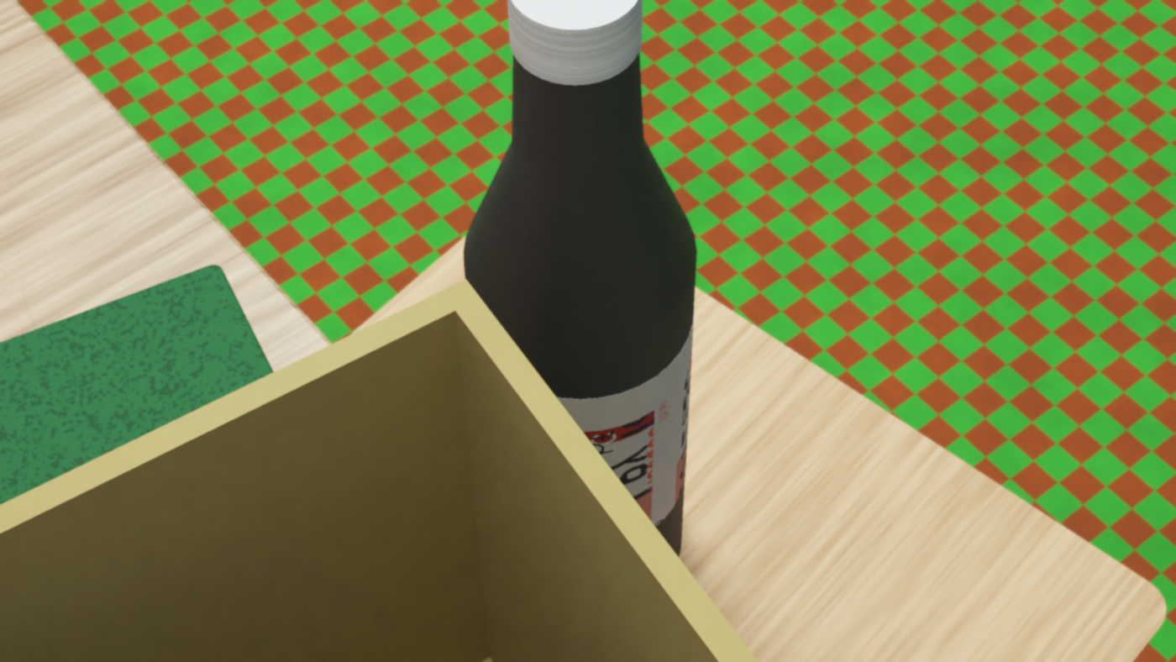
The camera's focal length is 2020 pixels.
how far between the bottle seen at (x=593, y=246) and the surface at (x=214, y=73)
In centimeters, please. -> 133.0 cm
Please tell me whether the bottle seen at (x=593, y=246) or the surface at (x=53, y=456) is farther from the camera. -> The surface at (x=53, y=456)
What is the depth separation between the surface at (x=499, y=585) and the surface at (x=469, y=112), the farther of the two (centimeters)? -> 117.8 cm
